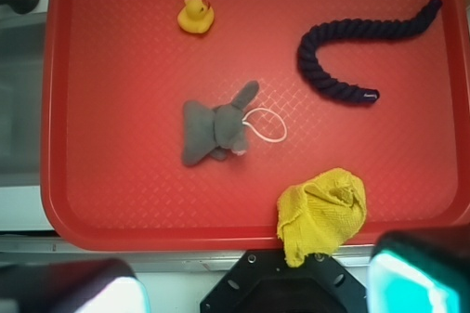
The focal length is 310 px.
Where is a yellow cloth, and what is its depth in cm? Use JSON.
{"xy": [323, 210], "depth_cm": 24.5}
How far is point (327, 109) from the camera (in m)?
0.29
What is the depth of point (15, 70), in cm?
30.3
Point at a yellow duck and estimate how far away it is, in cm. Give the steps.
Location: (197, 15)
Endpoints: (189, 31), (203, 0)
Apparent span = sqrt((203 - 189)^2 + (31 - 0)^2) = 34 px
Actual span ≈ 3.1 cm
Distance = focal length * actual span / apparent span = 310 * 3.1 / 34 = 28.3 cm
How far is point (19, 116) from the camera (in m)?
0.30
